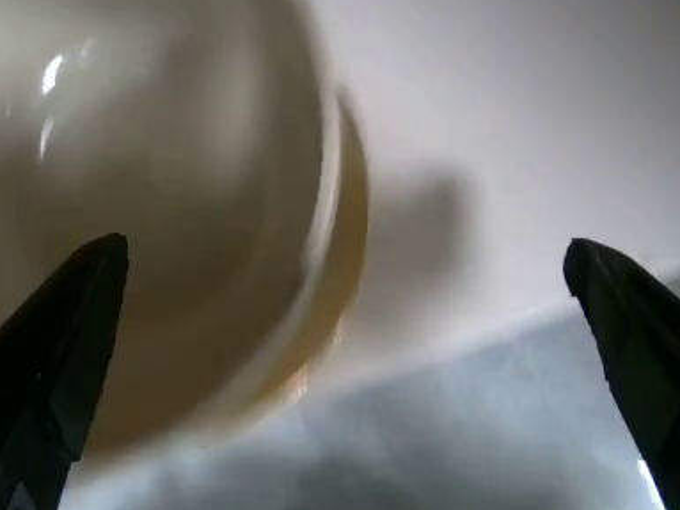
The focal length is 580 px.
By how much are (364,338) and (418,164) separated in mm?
57

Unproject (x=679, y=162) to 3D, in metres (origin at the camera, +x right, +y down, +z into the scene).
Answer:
(0.093, -0.025, 0.166)

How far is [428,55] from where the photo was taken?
182 mm

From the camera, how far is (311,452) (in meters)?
0.59

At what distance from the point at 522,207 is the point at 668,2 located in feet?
0.23

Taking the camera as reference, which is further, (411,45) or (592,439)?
(592,439)

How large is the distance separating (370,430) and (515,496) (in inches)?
5.86

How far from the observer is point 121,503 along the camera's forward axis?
2.118 ft

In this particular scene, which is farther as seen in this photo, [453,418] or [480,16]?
[453,418]

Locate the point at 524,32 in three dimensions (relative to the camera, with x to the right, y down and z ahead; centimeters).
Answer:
(5.4, -6.6, 17.7)

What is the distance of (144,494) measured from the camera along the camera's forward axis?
63.6cm

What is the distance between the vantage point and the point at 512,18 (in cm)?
17.8

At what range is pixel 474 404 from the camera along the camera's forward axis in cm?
56.4

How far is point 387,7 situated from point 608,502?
1.716 feet

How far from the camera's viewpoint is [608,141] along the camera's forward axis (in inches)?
6.72

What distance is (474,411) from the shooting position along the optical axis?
564mm

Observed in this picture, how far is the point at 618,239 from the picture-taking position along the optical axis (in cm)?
16.8

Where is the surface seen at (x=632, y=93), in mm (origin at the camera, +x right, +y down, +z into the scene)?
(82, -46, 170)

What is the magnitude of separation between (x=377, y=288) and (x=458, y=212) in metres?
0.03

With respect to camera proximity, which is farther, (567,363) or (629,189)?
(567,363)

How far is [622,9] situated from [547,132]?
0.130ft
